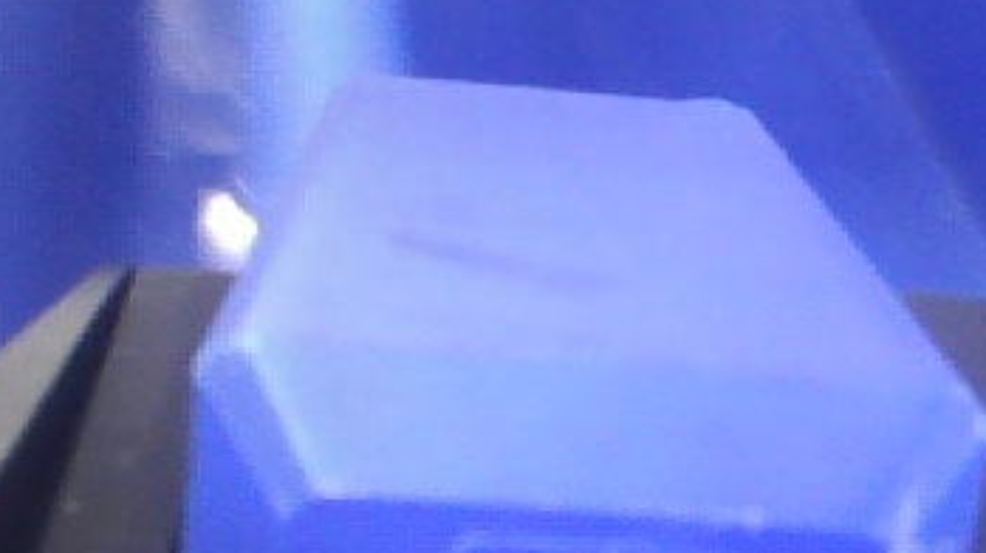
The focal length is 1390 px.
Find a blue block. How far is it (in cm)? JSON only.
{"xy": [591, 466], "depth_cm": 7.2}
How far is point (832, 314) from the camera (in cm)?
8.7
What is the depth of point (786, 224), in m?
0.103
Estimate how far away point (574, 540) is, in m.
0.071
